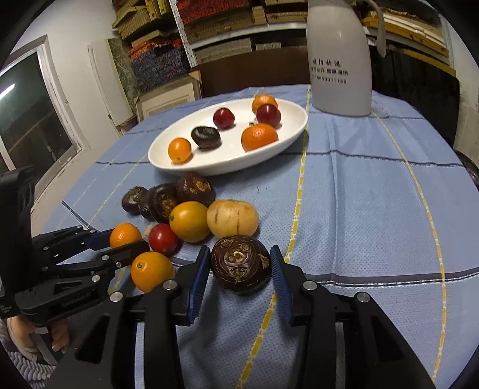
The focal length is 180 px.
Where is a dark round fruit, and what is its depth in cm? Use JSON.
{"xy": [240, 258], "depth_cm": 11.3}
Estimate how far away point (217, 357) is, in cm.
9.2
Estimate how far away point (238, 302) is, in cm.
12.0
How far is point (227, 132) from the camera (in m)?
0.305
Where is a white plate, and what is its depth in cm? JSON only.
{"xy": [292, 118], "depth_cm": 26.9}
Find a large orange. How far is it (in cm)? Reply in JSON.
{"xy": [125, 232], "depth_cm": 15.0}
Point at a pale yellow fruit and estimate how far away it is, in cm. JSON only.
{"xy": [227, 216], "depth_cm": 13.5}
